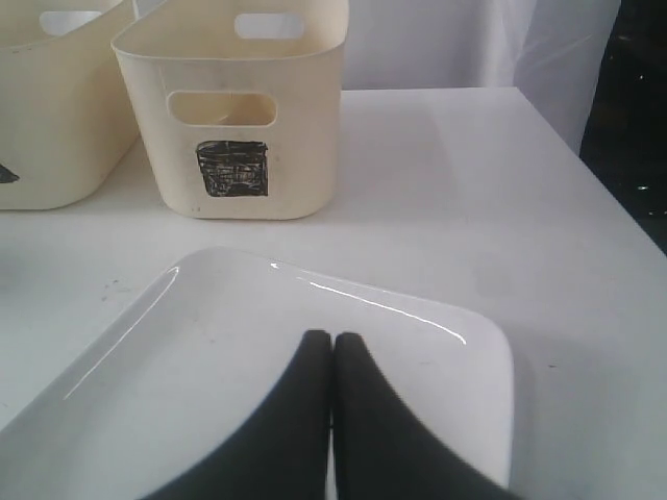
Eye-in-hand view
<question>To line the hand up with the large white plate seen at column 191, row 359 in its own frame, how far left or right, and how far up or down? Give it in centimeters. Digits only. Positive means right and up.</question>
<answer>-9, -12</answer>
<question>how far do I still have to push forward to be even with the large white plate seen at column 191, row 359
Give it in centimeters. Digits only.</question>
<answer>18</answer>
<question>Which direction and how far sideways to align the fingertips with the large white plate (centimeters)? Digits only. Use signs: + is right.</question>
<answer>-9</answer>
